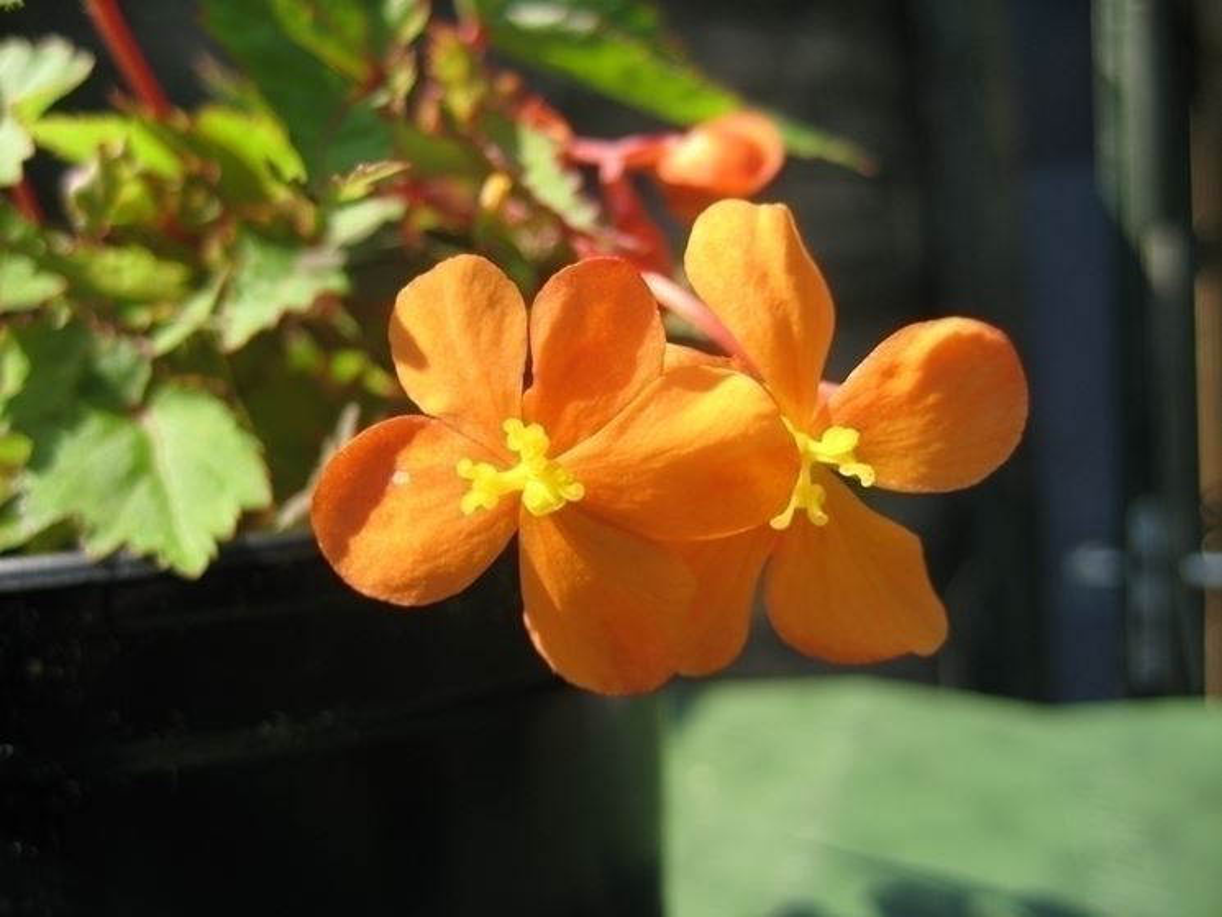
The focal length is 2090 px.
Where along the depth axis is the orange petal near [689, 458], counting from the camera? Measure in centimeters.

It's about 22.1 cm away.

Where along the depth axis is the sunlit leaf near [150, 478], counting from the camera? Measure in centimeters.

It's about 26.5 cm away.

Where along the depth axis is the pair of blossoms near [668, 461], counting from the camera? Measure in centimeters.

It's about 22.2 cm away.

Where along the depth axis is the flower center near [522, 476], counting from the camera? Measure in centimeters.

It's about 22.0 cm away.

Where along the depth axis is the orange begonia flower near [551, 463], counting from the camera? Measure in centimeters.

It's about 22.2 cm away.

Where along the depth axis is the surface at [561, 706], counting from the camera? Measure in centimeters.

It's about 28.6 cm away.

